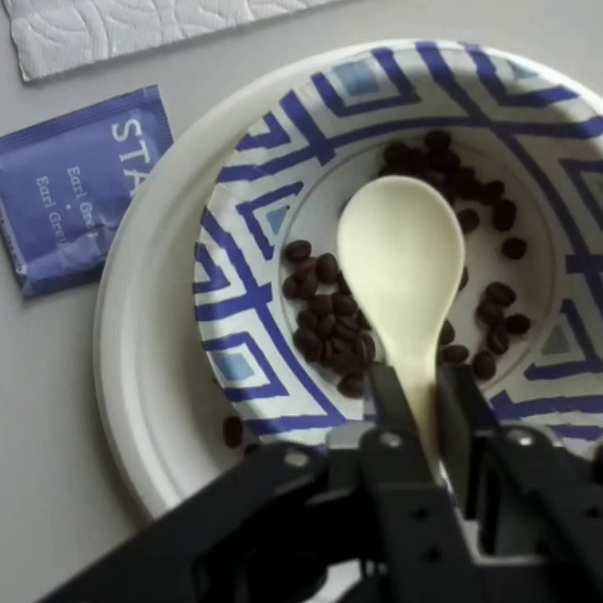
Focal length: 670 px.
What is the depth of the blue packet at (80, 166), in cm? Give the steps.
True size ≈ 5.2 cm
Endpoints: (62, 115), (109, 249)
Size in the image = √((109 - 62)² + (249 - 115)²) = 142 px
Distance from the camera = focal length · true size / size in the image = 670 · 5.2 / 142 = 24.5 cm
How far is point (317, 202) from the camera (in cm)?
24.3
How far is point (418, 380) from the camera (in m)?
0.17
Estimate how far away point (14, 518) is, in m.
0.29
